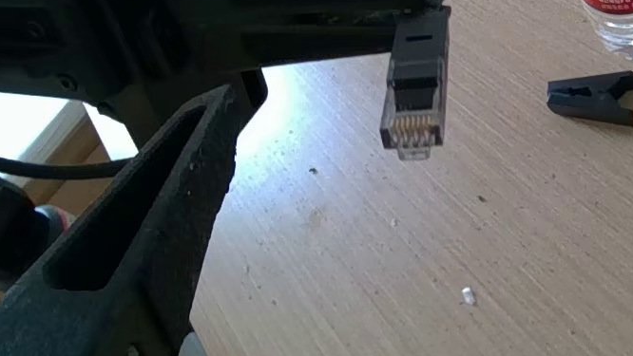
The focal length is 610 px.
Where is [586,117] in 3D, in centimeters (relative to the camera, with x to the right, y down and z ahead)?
(17.2, -3.8, 37.1)

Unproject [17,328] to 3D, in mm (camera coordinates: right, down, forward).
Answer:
(-31, 16, 73)

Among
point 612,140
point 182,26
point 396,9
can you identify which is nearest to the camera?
point 396,9

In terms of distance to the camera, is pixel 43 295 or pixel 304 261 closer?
pixel 43 295

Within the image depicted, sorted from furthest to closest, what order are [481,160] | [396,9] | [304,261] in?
[304,261], [481,160], [396,9]

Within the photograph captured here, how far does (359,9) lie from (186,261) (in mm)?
83

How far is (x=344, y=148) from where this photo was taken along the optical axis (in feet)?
1.620

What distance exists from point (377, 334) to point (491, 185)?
124 mm

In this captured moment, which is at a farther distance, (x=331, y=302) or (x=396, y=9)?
(x=331, y=302)

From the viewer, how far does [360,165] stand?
47.7 centimetres

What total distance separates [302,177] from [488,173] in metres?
0.162

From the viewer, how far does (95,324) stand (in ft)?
0.238

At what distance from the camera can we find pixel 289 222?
0.501m

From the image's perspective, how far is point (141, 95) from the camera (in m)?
0.179

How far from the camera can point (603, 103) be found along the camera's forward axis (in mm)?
351

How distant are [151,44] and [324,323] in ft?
1.025

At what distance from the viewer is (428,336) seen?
1.290 feet

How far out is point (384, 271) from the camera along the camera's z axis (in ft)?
1.412

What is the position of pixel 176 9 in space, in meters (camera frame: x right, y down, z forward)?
(-0.036, -0.045, 0.167)

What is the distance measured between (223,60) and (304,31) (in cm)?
2.8

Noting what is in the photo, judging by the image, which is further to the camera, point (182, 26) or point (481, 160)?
point (481, 160)

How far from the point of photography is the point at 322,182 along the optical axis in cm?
49.4

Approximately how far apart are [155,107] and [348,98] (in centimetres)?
34.0
